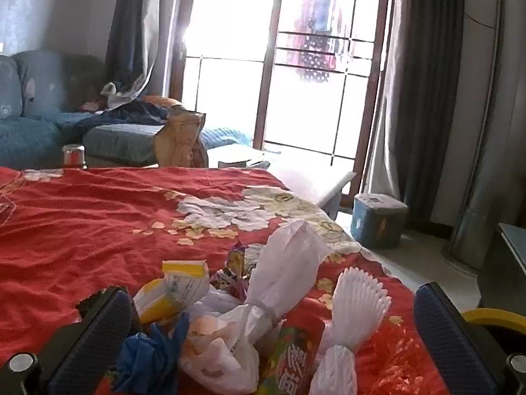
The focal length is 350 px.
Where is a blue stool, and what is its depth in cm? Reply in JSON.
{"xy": [378, 222], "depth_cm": 181.8}
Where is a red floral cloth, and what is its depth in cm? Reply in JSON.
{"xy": [71, 233], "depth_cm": 42.2}
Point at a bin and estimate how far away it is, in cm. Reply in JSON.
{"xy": [499, 320], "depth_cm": 45.7}
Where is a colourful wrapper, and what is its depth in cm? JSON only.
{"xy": [288, 368], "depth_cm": 23.0}
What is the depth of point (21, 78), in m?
2.046
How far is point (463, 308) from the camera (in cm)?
133.6
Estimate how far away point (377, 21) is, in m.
2.100
